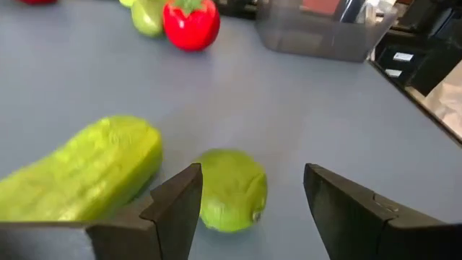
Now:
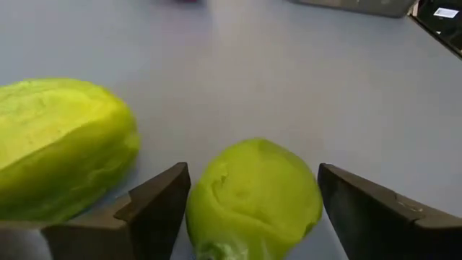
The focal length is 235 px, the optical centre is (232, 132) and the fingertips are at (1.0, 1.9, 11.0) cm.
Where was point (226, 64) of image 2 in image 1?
[224, 101]
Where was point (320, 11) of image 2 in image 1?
[296, 57]
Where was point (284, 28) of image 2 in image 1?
[267, 71]
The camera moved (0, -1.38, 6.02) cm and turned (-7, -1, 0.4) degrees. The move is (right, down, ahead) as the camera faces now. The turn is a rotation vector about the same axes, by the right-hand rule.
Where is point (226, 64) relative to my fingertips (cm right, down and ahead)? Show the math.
Same point in image 1: (224, 101)
Lens distortion: small
Without the rotation = (224, 101) rotated by (7, 1, -0.4) degrees = (228, 71)
Parallax in y = 71 − 64 = 7 px, too small to triangulate
Estimated depth ≈ 16.4 cm
Right of the camera = (x − centre x) × depth / focal length = (226 − 232) × 16.4 / 235 = -0.4 cm
Down from the camera = (y − centre y) × depth / focal length = (64 − 132) × 16.4 / 235 = -4.7 cm
From the fingertips = (right, down, depth) − fingertips = (-0.4, -4.7, 16.4) − (1.0, 1.9, 11.0) = (-1.4, -6.6, 5.4) cm
If I closed now, would that point be between the fingertips? no
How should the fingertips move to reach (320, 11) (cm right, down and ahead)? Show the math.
Same point in image 1: (296, 57)
Lens distortion: small
Without the rotation = (296, 57) rotated by (7, 1, -0.4) degrees = (303, 23)
Parallax in x = 303 − 320 = -17 px
Pixels from centre = 303 − 232 = 71 px
Depth = (focal length × move right − pixels from centre × move ahead) / parallax = (235 × 0 − 71 × 6.02) / (-17) = (0 − 427.42) / (-17) = -427.42 / (-17) = 25.1 cm
Right of the camera ≈ 9.4 cm
Down from the camera ≈ -13.1 cm
From the fingertips = (right, down, depth) − fingertips = (9.4, -13.1, 25.1) − (1.0, 1.9, 11.0) = (8.4, -15.0, 14.1) cm
If I closed now, would that point be between the fingertips? no
